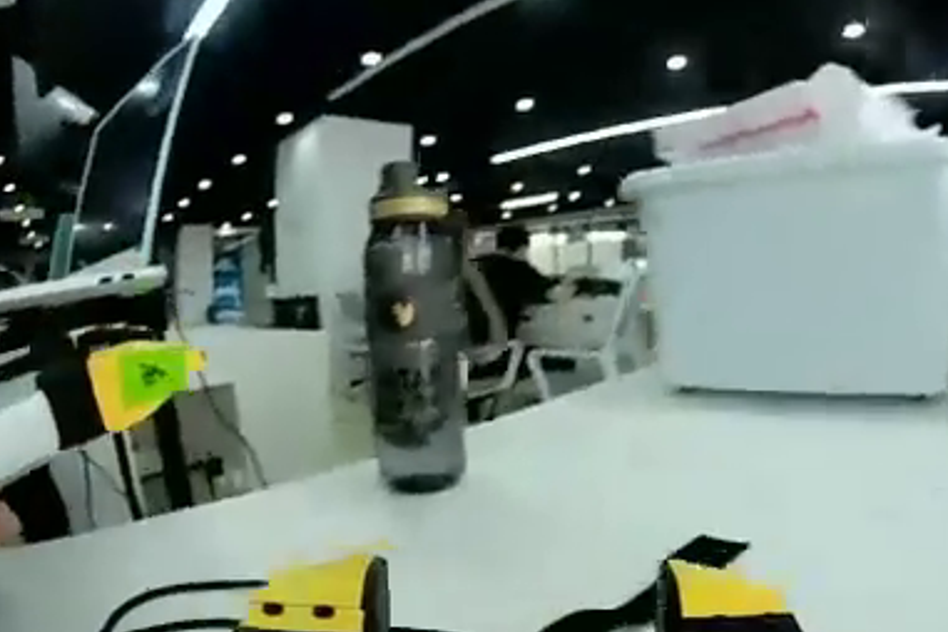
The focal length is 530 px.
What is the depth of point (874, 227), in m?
0.450
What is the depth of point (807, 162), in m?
0.473
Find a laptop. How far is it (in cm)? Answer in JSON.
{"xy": [100, 242], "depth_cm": 43.3}
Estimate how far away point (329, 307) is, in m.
4.200
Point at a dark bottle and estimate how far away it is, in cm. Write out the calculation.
Position in the image: (416, 250)
Endpoints: (368, 328), (463, 325)
Size in the image = sqrt((463 - 368)^2 + (328 - 325)^2) = 95 px
Real size: about 6.9 cm
Depth = focal length * real size / size in the image = 530 * 6.9 / 95 = 38.5 cm
